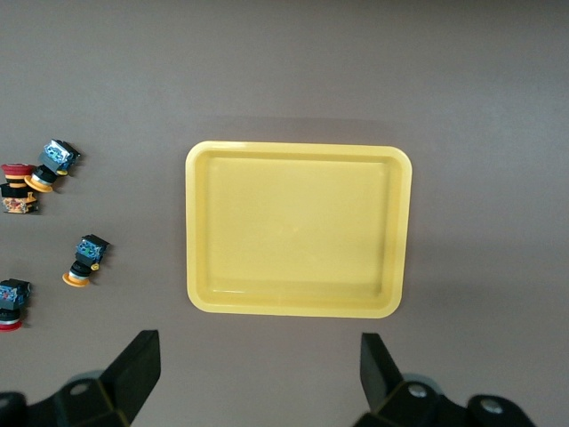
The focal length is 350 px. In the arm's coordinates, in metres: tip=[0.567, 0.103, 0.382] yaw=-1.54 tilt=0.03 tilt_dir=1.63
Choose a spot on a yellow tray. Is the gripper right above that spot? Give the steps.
Yellow tray: at (297, 226)
Going straight down, the gripper lands at: (286, 223)
Gap right in the image ≈ 0.018 m
Gap up in the image ≈ -0.004 m
Image right, in the arm's axes = (cos(yaw), sin(yaw)) = (cos(-1.54), sin(-1.54)) = (0.031, -1.000)
Image up, in the arm's axes = (-sin(yaw), cos(yaw)) = (1.000, 0.031)
Move = gap right · image right + gap up · image up = 0.018 · (0.031, -1.000) + (-0.004) · (1.000, 0.031) = (-0.003, -0.018) m
New position = tip + move = (0.567, 0.103) + (-0.003, -0.018) = (0.564, 0.085) m
Distance to move = √((-0.003)² + (-0.018)²) = 0.018 m
Lined up (within 0.02 m)? 0.018 < 0.02, so yes
